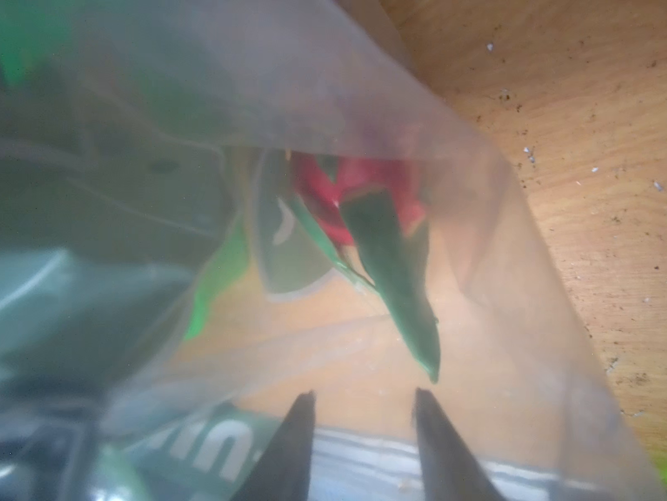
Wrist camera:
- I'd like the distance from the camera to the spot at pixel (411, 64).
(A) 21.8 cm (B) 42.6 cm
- A
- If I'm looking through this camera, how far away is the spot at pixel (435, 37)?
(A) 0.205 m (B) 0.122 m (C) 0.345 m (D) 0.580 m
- A
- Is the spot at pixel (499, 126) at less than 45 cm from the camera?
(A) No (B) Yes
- B
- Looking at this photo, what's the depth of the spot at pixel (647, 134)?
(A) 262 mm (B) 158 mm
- B
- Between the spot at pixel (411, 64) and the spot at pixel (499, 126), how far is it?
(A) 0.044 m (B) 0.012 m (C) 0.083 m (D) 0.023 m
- C
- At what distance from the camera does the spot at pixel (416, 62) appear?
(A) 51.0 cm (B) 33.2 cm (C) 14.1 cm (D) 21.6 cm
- D
